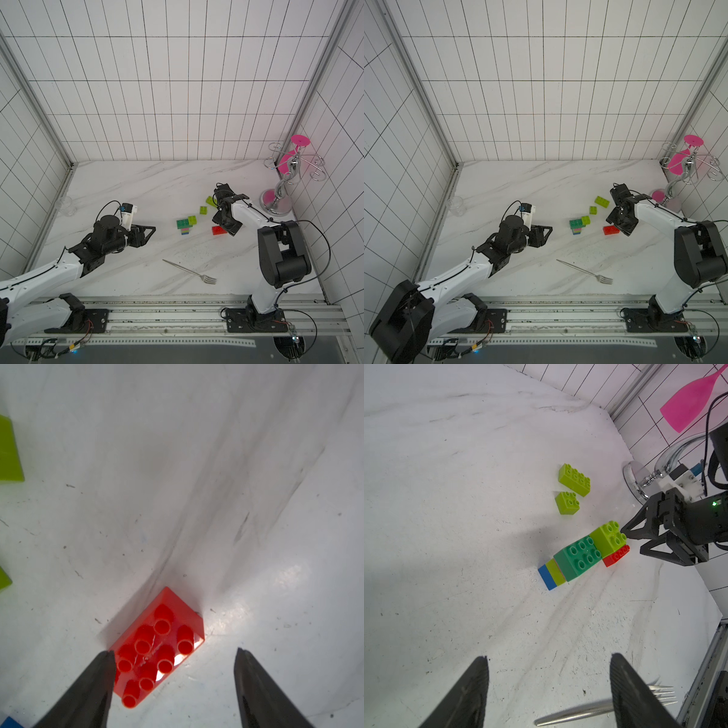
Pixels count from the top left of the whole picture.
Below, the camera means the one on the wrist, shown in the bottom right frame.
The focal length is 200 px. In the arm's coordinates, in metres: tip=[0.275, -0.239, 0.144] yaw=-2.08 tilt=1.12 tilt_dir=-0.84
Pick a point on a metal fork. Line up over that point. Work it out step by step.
Metal fork: pixel (591, 710)
Spot straight below the gripper: (467, 671)
Error right in the image ≈ 0.149 m
Error up in the image ≈ -0.036 m
Image right, in the arm's axes = (cos(yaw), sin(yaw)) = (cos(-2.08), sin(-2.08)) = (-0.487, -0.873)
Image up, in the arm's axes = (-sin(yaw), cos(yaw)) = (0.873, -0.487)
Move = error right · image right + error up · image up = 0.149 · (-0.487, -0.873) + (-0.036) · (0.873, -0.487) = (-0.104, -0.113) m
Target = tip + move = (0.275, -0.239) + (-0.104, -0.113) = (0.171, -0.352) m
Distance to move = √((-0.104)² + (-0.113)²) = 0.154 m
Lined up before the move (within 0.02 m)? 0.154 ≥ 0.02, so no
